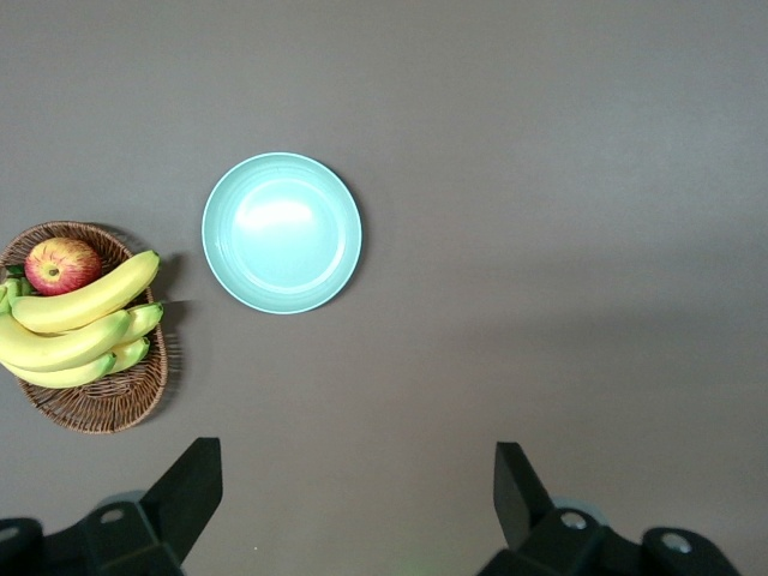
| object width the plate at pixel column 281, row 216 | 20 cm |
| the plate at pixel column 281, row 216 observed depth | 59 cm |
| depth reading for the brown wicker basket | 62 cm |
| 3D dist the plate at pixel column 281, row 216 to the brown wicker basket at pixel column 105, row 407 | 35 cm |
